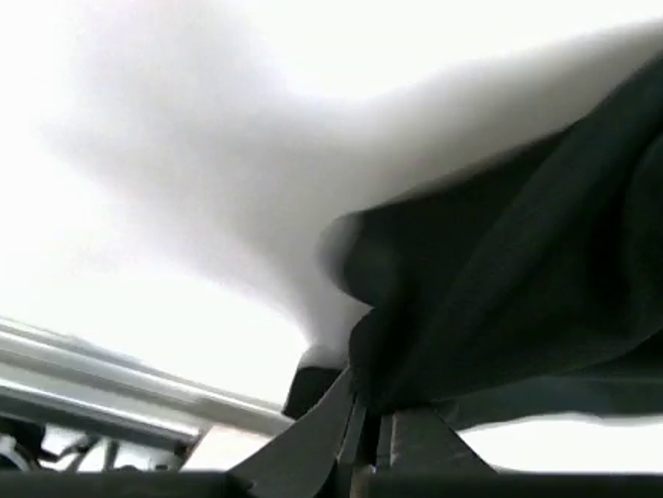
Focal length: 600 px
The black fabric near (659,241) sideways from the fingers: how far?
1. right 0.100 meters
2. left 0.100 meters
1

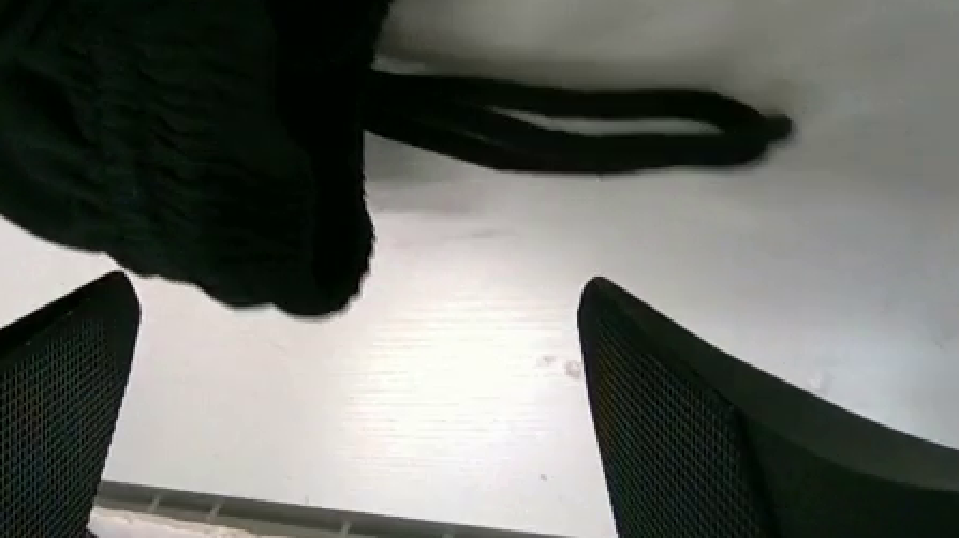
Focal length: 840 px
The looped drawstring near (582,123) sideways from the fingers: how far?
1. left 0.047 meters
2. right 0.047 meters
2

